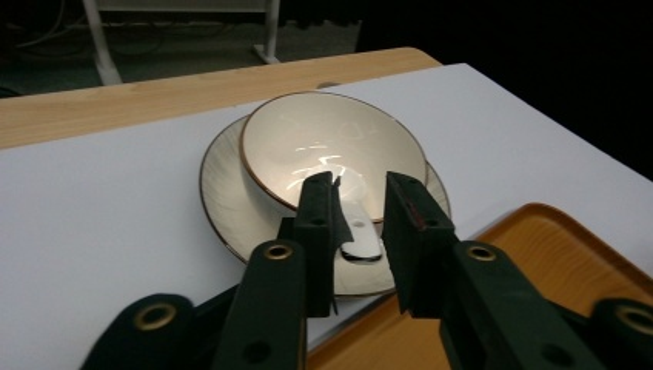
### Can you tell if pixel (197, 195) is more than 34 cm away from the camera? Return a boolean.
false

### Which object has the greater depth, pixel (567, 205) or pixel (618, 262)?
pixel (567, 205)

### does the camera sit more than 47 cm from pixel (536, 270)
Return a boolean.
false

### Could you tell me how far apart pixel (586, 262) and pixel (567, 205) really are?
roughly 5.4 cm

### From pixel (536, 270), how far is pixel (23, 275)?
roughly 29.7 cm

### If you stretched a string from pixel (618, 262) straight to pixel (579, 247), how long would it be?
roughly 2.5 cm

